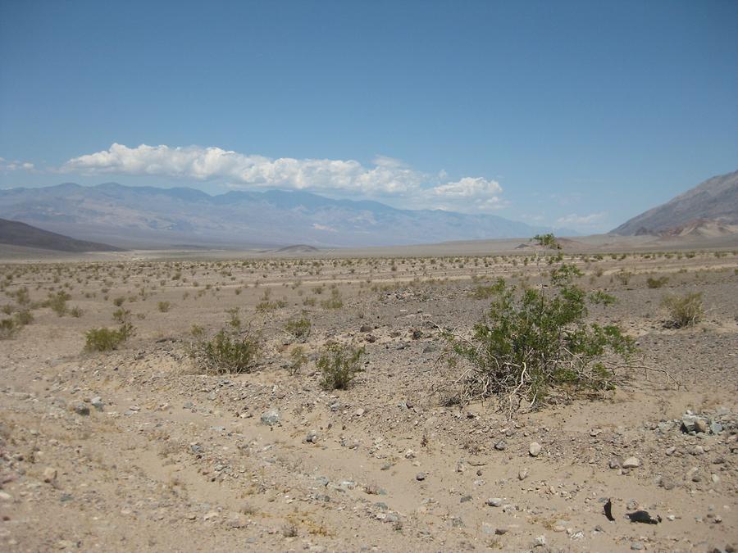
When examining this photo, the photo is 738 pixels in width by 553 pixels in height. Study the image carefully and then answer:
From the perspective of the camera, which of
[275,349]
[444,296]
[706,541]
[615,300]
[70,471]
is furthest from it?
[444,296]

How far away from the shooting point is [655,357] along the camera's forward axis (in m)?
10.5

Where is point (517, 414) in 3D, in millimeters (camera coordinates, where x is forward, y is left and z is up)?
(8109, -2201, -2049)

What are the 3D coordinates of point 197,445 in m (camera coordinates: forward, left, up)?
(8.01, 2.52, -2.48)

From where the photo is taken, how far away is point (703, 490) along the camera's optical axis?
5965mm

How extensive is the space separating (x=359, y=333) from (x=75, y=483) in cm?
1045

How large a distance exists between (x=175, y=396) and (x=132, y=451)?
3.22 metres

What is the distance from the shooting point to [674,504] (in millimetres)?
5844

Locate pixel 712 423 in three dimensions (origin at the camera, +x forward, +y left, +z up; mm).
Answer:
(6918, -4354, -1862)

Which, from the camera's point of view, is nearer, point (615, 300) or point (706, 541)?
point (706, 541)

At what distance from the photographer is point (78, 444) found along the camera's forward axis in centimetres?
739

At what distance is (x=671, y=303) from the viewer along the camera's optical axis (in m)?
14.8

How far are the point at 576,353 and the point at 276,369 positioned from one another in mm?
6443

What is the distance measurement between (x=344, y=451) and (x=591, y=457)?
338 centimetres

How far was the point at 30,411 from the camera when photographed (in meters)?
8.53

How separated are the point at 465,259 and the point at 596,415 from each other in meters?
66.2

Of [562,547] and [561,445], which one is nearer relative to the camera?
[562,547]

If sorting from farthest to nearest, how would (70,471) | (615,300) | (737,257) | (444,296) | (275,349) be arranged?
(737,257) > (444,296) > (275,349) > (615,300) > (70,471)

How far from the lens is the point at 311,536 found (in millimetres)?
5641

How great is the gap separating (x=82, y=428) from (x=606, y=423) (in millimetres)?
7555

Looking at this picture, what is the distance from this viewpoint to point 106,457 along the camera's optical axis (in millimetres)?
7219

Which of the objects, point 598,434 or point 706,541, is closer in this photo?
point 706,541

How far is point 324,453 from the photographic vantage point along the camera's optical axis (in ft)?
26.3
